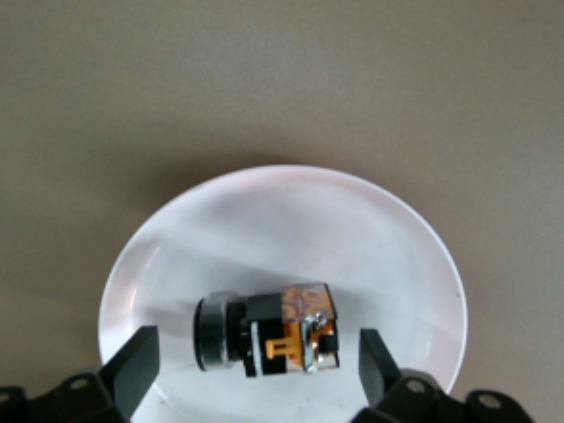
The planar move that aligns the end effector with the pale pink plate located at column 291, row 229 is 1 cm right and 5 cm up.
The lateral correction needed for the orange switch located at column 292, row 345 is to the right.
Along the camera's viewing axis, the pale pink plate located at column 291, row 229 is 17 cm out.
